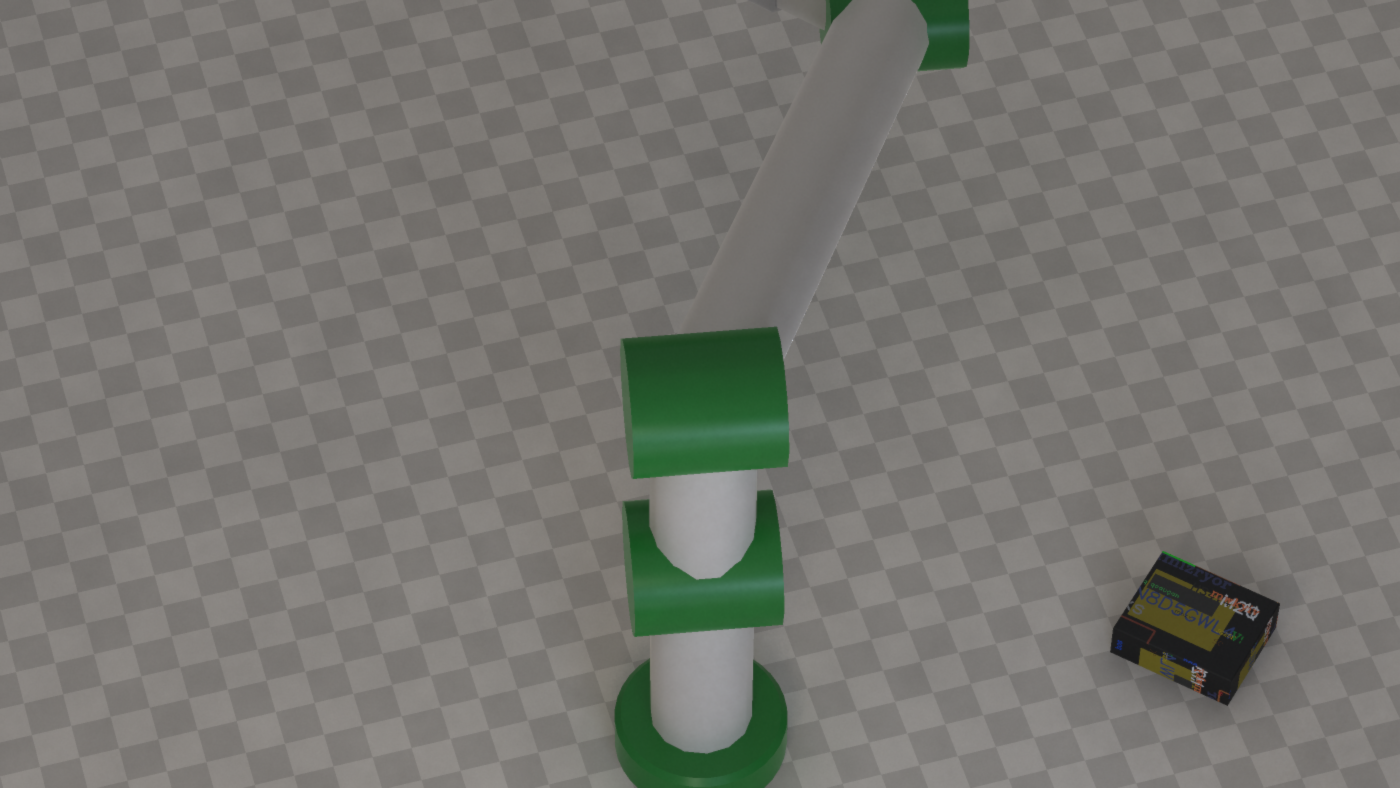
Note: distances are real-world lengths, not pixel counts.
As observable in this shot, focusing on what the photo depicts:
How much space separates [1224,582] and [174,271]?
29.82 inches

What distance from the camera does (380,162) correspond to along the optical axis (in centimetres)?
346.6

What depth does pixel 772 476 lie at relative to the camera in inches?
129.75

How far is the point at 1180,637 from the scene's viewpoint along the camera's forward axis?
318.1 cm

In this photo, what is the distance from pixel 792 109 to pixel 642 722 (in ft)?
1.309

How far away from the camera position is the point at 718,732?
3100 millimetres

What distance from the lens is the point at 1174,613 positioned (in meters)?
3.192

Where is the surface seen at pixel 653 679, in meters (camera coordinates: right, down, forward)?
(-0.029, 0.178, 3.087)

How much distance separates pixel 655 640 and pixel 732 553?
0.383ft

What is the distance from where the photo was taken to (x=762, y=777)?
3.123 meters

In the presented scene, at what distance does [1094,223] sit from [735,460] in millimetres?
641

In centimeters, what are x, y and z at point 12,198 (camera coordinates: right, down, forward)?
(-47.9, -13.6, 344.4)

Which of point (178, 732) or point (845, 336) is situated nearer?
point (178, 732)

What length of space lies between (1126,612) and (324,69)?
735 millimetres

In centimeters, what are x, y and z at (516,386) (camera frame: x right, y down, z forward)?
(-12.4, -0.5, 334.2)

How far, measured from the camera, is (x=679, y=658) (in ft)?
9.973

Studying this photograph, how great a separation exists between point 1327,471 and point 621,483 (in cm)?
47.1

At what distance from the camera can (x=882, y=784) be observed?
10.310ft

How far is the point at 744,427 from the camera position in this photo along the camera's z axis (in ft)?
9.357
